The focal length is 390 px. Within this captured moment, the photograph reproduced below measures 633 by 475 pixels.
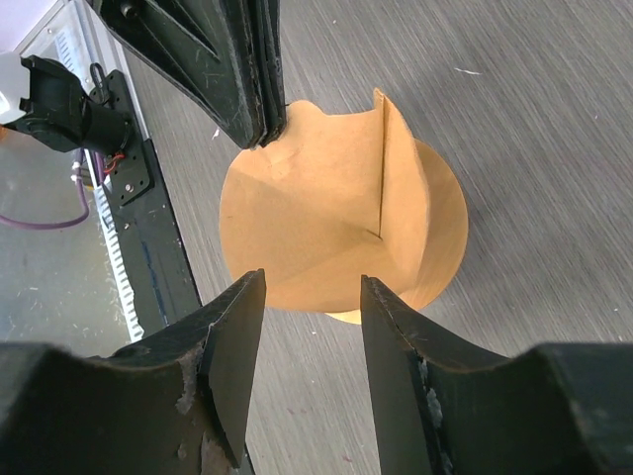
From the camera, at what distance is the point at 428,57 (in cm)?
37.1

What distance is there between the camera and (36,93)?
0.417 metres

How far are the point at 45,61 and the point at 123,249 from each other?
23.9 cm

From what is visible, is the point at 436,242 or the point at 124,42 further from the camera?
the point at 436,242

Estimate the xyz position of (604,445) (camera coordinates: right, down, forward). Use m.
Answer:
(0.022, 0.016, 0.030)

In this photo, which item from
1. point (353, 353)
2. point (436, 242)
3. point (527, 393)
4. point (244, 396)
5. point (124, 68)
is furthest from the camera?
point (124, 68)

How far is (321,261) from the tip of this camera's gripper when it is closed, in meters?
0.072

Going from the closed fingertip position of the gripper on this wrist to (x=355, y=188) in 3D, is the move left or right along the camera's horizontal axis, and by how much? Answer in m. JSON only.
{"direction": "right", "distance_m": 0.024}

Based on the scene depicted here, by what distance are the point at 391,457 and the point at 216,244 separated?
15.80 inches

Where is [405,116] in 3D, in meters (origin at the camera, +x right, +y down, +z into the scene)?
(0.085, -0.118, 0.377)

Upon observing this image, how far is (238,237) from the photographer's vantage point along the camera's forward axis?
205 mm

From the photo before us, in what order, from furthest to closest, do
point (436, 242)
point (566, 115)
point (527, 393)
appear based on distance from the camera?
point (566, 115)
point (436, 242)
point (527, 393)

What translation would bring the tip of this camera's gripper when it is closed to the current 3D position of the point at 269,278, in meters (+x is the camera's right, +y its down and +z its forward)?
(-0.022, 0.003, 0.048)

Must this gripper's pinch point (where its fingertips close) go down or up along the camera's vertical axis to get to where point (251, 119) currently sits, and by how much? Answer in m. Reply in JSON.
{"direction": "up", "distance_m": 0.066}

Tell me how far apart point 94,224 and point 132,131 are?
14.9 cm

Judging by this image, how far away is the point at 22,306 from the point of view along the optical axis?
2.049 ft

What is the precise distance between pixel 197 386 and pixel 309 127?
0.500 feet

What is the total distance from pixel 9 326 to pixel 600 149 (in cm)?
83.8

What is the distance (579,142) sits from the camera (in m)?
0.312

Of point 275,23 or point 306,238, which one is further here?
point 306,238

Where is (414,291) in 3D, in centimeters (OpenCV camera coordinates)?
(5.4, 3.0, 21.5)

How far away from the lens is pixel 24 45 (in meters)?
0.676

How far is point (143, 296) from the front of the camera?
0.508 metres

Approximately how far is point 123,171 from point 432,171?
46.3 cm

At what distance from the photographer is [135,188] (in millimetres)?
522

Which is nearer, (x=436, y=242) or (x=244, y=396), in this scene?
(x=244, y=396)

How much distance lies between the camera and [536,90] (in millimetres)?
329
